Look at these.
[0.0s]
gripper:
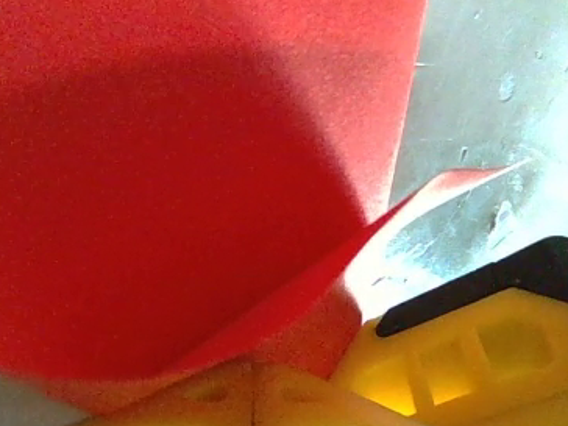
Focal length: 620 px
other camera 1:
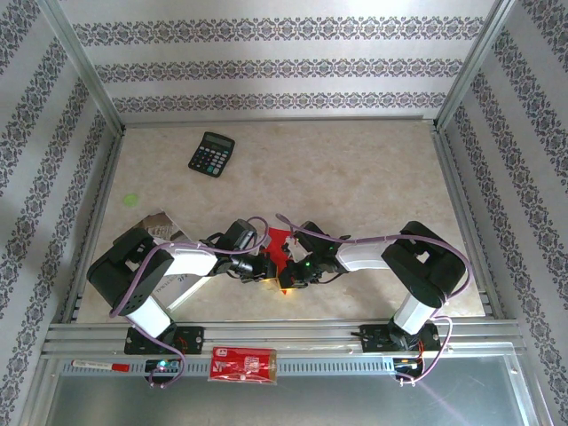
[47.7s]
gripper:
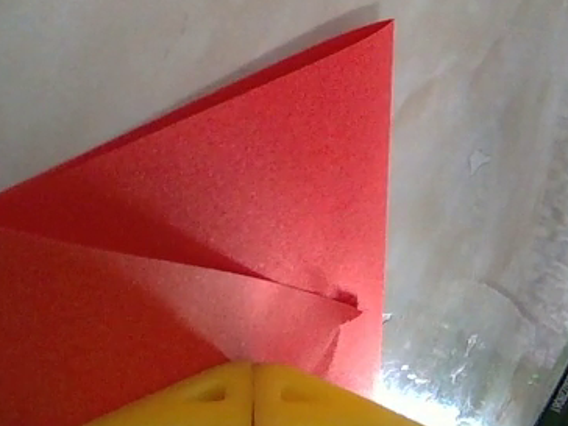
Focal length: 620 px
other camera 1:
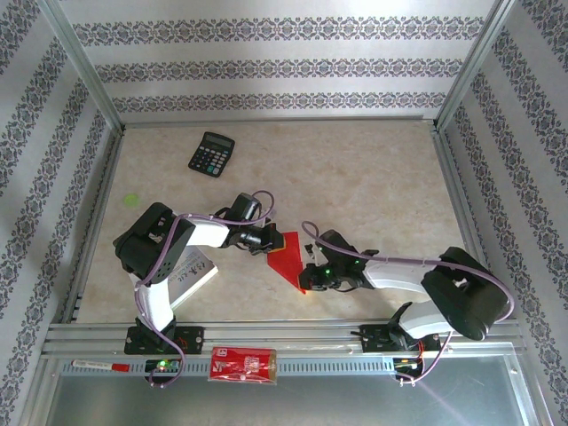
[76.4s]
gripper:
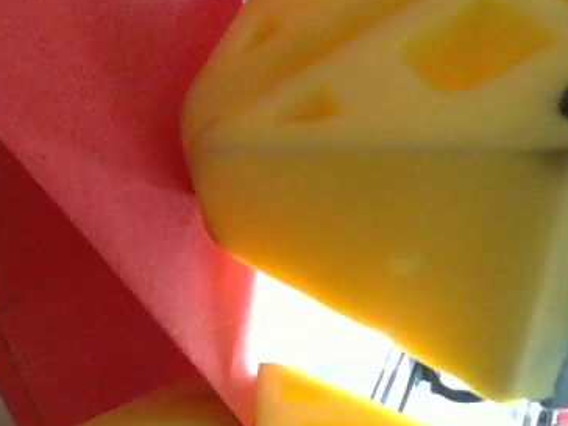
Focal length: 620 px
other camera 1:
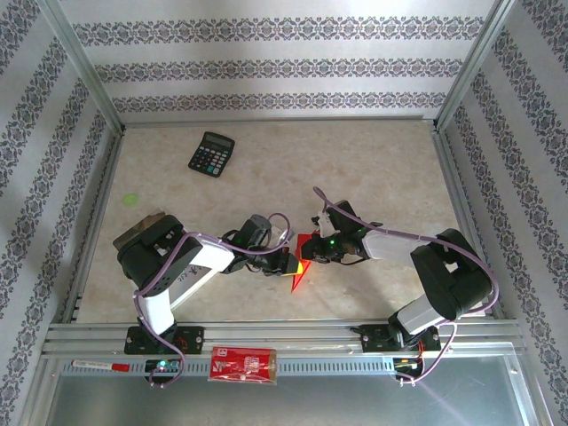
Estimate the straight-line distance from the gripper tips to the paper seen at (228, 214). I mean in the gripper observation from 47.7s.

0.031 m

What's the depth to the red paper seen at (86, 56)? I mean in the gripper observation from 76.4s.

0.075 m

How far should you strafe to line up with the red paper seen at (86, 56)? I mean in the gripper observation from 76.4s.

0.020 m left

